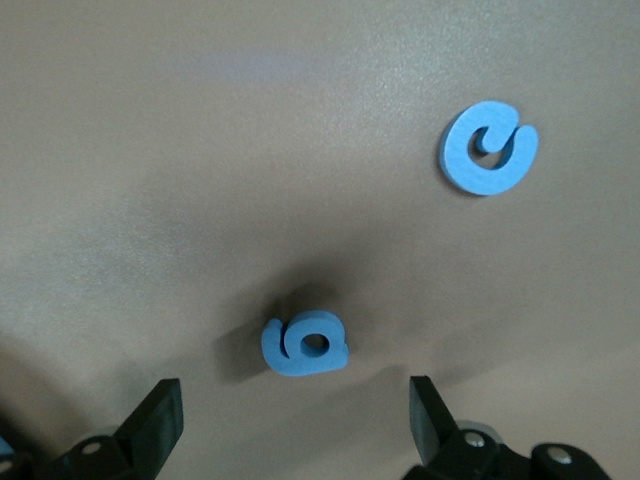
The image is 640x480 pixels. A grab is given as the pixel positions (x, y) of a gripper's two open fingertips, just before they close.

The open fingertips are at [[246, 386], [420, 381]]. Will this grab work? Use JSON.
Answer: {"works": false, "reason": "misses"}

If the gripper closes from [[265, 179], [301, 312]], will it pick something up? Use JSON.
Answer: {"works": false, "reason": "misses"}

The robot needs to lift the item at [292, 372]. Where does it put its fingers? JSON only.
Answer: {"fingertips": [[299, 287], [313, 389]]}

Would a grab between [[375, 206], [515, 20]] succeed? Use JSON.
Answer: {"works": false, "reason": "slips"}

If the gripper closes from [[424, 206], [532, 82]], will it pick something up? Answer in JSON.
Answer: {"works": true}

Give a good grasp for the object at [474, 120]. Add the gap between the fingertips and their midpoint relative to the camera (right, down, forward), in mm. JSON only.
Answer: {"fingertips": [[478, 222], [484, 68]], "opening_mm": 55, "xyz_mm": [58, -34, 140]}

